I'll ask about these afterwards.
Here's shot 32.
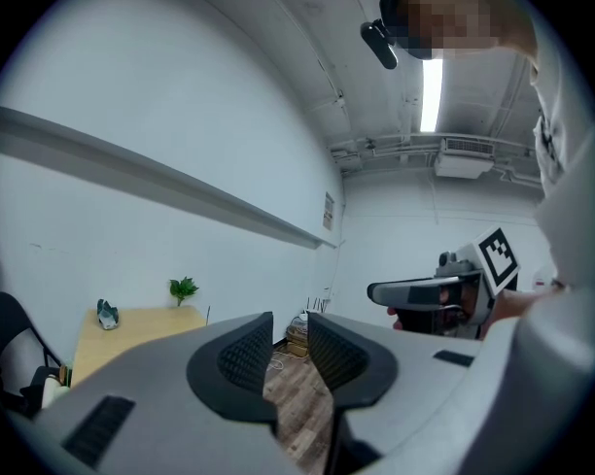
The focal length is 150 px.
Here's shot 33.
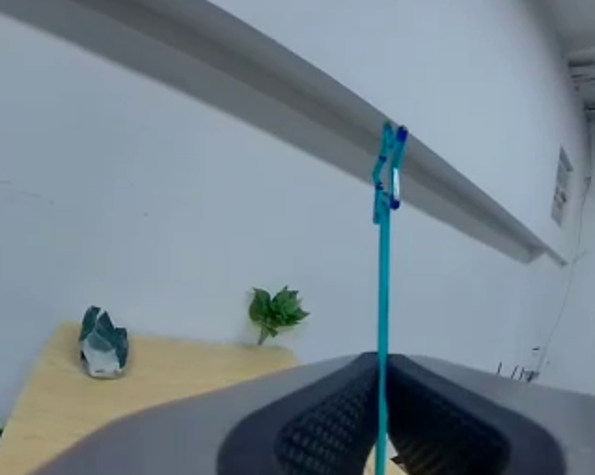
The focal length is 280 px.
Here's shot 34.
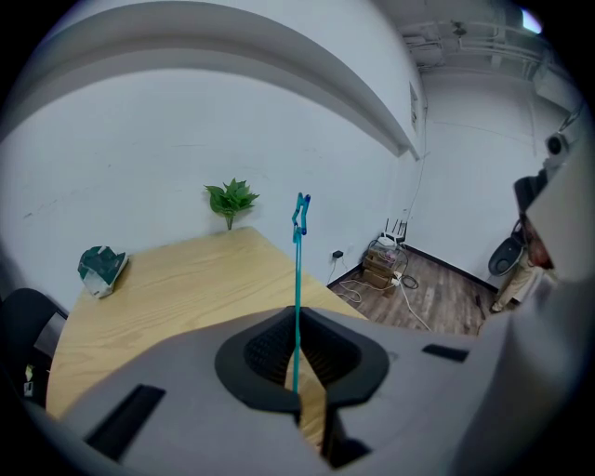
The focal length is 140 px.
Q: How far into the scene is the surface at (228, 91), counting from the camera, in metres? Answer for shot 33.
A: approximately 0.72 m
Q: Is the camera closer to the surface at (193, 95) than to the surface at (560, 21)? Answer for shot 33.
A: yes
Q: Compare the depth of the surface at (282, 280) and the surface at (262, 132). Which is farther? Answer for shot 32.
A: the surface at (282, 280)
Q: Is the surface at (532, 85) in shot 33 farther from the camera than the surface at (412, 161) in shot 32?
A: no
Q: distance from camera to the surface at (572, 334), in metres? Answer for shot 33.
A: approximately 1.69 m
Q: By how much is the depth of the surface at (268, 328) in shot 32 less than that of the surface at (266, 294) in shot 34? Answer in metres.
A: 0.17 m
